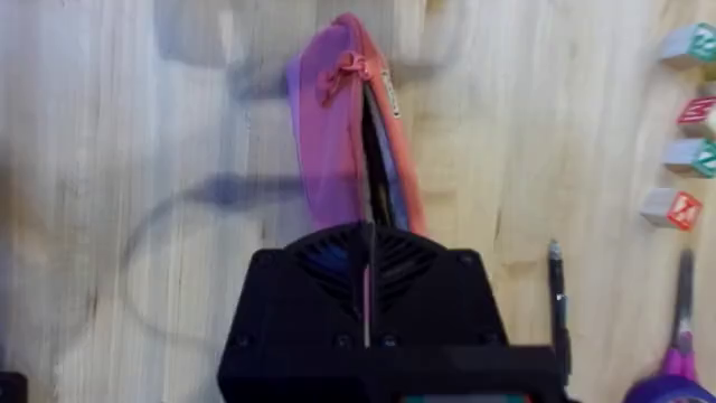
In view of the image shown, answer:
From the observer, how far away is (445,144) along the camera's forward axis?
36.5 cm

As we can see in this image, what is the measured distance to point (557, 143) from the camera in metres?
0.386

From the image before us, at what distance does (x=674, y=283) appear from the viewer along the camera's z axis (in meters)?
0.426

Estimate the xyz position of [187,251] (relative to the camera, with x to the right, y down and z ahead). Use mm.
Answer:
(-142, 45, 331)

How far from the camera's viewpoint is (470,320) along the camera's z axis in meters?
0.127

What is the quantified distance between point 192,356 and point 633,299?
427 millimetres

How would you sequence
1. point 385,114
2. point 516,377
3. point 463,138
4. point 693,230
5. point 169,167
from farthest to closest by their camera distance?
point 693,230
point 463,138
point 169,167
point 385,114
point 516,377

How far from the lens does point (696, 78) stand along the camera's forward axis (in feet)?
1.340

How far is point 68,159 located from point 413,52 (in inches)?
11.22

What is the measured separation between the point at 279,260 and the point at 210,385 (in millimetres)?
256

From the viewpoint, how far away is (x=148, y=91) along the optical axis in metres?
0.314

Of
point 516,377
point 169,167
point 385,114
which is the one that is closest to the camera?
point 516,377

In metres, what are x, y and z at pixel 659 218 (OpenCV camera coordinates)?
(0.287, 0.023, 0.396)

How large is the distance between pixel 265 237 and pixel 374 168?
0.421ft

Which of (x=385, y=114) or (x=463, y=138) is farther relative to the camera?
(x=463, y=138)

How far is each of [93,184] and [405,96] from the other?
25.8 cm

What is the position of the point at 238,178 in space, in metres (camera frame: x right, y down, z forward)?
(-0.101, -0.014, 0.333)

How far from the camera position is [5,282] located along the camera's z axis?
1.015ft

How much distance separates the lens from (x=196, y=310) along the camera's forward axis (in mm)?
338

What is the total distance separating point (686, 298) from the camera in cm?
42.4

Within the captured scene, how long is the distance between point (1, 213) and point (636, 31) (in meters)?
0.563

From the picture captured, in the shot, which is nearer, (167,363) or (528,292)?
(167,363)

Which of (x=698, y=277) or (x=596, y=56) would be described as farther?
(x=698, y=277)
